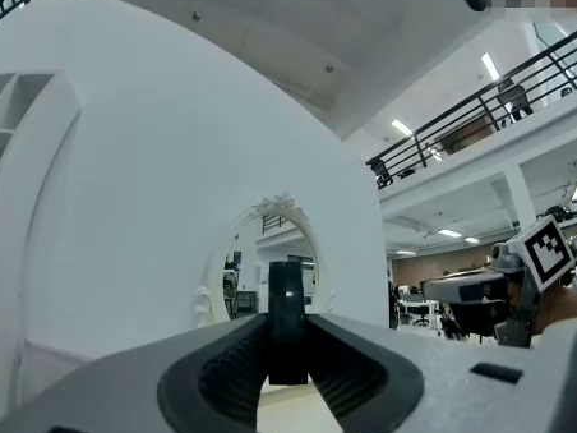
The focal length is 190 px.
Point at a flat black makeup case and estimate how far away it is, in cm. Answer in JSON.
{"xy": [285, 322], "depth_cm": 10.1}
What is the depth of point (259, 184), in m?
0.896
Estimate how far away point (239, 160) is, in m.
0.884
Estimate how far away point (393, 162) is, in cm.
361.6
